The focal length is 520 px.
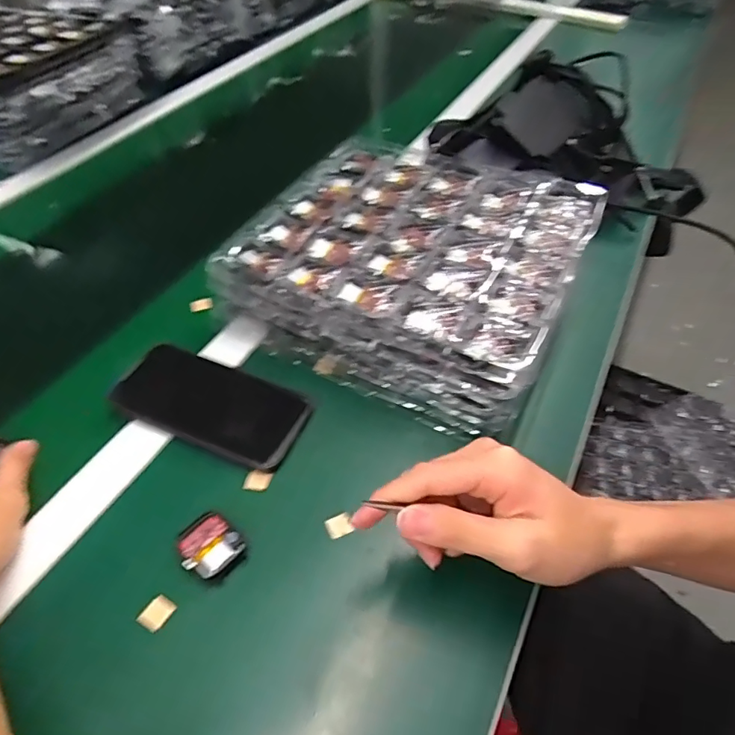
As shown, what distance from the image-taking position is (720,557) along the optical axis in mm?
338

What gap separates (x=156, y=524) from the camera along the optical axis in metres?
0.381

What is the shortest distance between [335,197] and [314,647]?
40.8 centimetres

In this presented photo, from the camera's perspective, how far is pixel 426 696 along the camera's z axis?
371 mm

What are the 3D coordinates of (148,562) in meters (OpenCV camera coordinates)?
(-0.155, 0.137, 0.369)

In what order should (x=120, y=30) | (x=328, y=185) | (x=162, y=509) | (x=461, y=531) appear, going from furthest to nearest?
(x=120, y=30) → (x=328, y=185) → (x=162, y=509) → (x=461, y=531)

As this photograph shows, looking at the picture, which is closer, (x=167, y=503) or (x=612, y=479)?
(x=167, y=503)

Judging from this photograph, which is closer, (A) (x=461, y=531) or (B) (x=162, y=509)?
(A) (x=461, y=531)

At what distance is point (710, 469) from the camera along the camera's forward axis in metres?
1.111

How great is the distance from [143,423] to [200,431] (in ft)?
0.168

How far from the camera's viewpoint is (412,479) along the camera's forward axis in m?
0.296

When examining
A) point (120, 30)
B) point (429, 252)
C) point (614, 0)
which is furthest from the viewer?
point (614, 0)

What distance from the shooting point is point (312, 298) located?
0.426 meters

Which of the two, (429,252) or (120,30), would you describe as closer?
(429,252)

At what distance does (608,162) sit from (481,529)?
21.62 inches

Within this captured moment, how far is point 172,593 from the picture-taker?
365 mm

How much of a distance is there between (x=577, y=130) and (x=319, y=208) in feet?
1.254

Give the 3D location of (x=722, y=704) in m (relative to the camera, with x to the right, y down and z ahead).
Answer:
(0.288, 0.273, 0.424)

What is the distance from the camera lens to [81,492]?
0.391 metres

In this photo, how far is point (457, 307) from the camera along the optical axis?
0.408m

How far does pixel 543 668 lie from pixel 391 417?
259mm

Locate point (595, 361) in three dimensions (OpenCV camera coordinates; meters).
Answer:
(0.284, -0.007, 0.649)

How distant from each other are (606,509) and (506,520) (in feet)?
0.240
